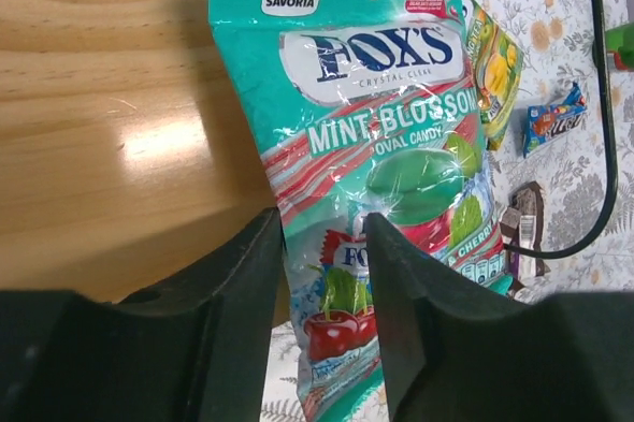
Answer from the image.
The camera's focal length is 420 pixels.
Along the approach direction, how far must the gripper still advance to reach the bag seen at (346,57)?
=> 1.9 inches from the fingertips.
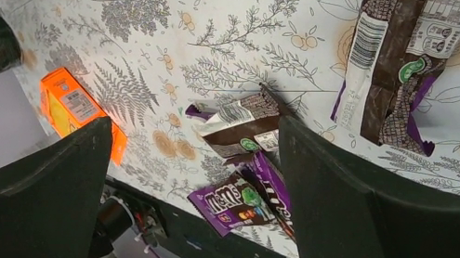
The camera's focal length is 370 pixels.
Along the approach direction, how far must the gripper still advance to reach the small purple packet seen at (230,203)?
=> 2.3 inches from the fingertips.
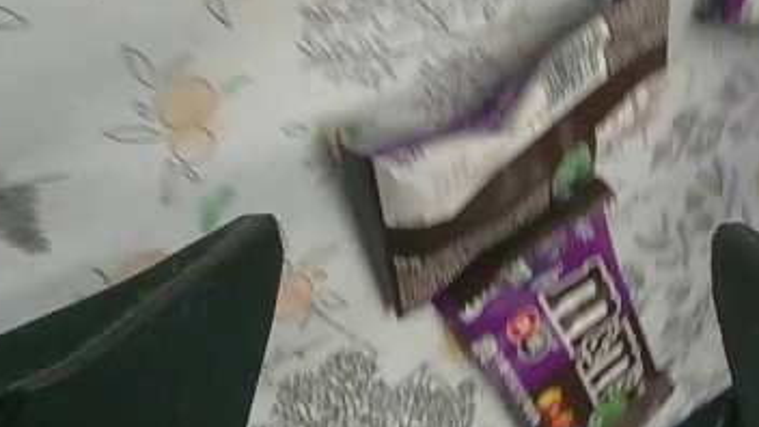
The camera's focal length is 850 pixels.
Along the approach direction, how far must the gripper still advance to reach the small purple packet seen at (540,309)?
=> 1.9 inches from the fingertips.
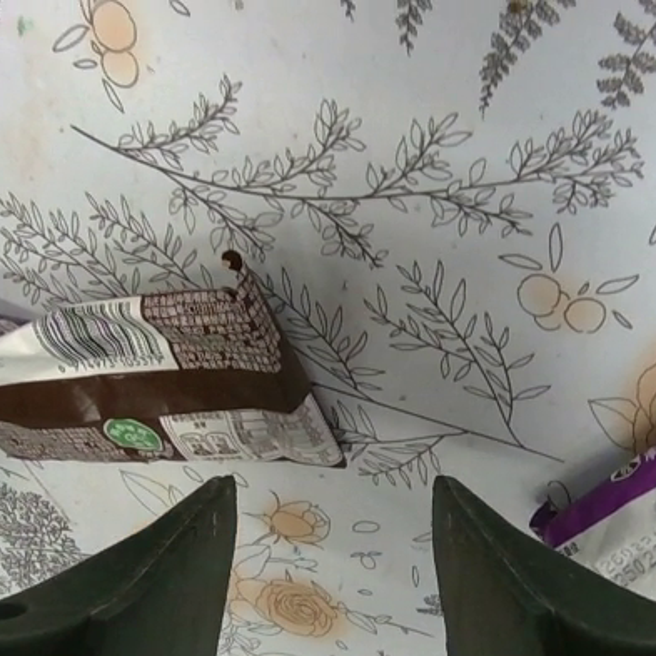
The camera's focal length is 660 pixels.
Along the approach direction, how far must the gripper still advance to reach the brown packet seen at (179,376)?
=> 1.0 inches from the fingertips.
